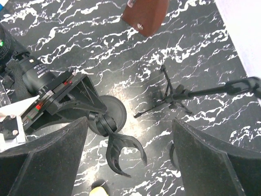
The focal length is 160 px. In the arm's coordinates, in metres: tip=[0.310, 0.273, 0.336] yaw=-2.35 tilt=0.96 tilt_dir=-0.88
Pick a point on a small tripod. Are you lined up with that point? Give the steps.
Small tripod: pixel (171, 96)
Going straight down, the gripper lands at: (114, 115)
Offset right in the image ≈ 0.139 m
Offset up in the image ≈ 0.050 m
Image right, in the arm's axes = (cos(yaw), sin(yaw)) = (cos(-2.35), sin(-2.35)) = (-0.703, -0.711)
Image up, in the arm's axes = (-sin(yaw), cos(yaw)) = (0.711, -0.703)
Move = offset right × image right + offset up × image up = 0.139 × (-0.703, -0.711) + 0.050 × (0.711, -0.703) = (-0.062, -0.134) m
Target = tip + move = (0.310, 0.273) + (-0.062, -0.134) = (0.248, 0.139) m
Distance to move = √((-0.062)² + (-0.134)²) = 0.148 m
Lined up (within 0.02 m)? 0.148 ≥ 0.02, so no
